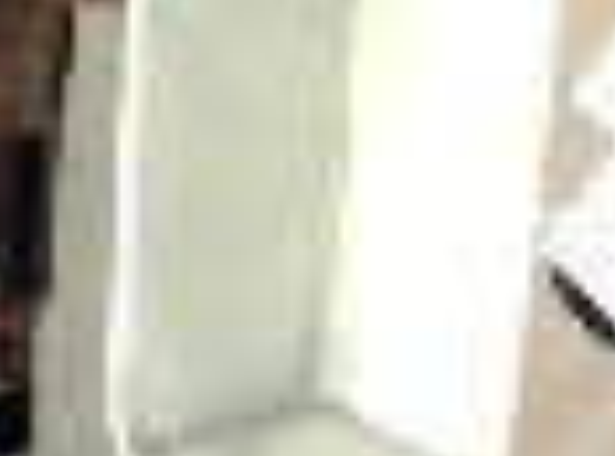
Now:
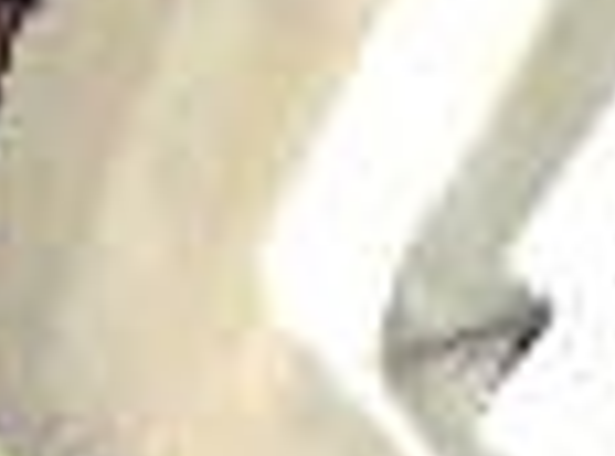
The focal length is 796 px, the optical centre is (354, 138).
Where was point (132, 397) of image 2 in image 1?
out of view
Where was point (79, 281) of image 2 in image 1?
out of view
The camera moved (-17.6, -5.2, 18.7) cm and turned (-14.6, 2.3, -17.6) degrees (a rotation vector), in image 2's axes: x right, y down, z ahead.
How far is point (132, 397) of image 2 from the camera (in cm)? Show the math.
Same point in image 1: out of view, so can't triangulate
Estimated depth ≈ 189.4 cm
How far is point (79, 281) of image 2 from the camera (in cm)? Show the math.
Same point in image 1: out of view, so can't triangulate
Estimated depth ≈ 205.9 cm
